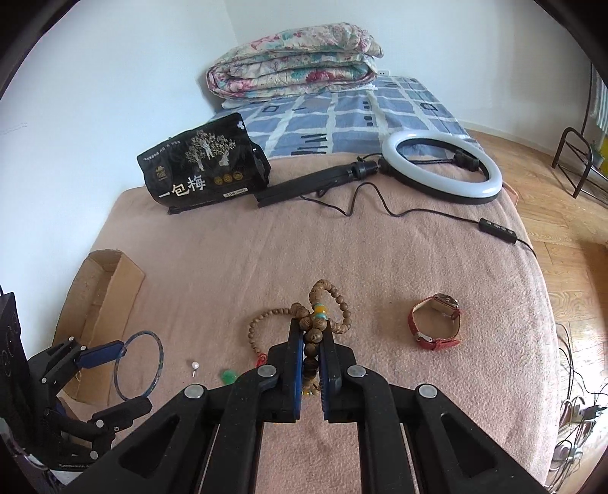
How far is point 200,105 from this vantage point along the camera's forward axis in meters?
0.802

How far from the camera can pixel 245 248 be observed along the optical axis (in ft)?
1.083

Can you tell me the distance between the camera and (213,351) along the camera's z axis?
9.77 inches

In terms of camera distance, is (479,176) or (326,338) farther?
(479,176)

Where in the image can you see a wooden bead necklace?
(336, 300)

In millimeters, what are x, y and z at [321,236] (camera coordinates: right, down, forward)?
(22, -37, 318)

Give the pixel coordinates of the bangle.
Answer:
(140, 364)

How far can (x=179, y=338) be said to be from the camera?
263 millimetres

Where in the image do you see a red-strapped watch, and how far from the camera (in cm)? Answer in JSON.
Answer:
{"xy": [436, 322], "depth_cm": 22.0}

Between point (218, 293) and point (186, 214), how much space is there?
0.218m

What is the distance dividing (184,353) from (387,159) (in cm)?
43.6

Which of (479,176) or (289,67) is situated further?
(289,67)

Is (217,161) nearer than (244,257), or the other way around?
(244,257)

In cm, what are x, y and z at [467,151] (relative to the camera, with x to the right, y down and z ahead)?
(35.4, -24.6, 37.6)

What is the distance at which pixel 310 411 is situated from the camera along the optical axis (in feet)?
0.637

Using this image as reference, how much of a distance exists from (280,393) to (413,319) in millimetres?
185

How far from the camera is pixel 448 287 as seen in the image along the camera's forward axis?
24.0cm

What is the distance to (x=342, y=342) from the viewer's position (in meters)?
0.230

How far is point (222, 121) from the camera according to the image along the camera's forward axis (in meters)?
0.295

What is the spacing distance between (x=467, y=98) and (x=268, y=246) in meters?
1.581
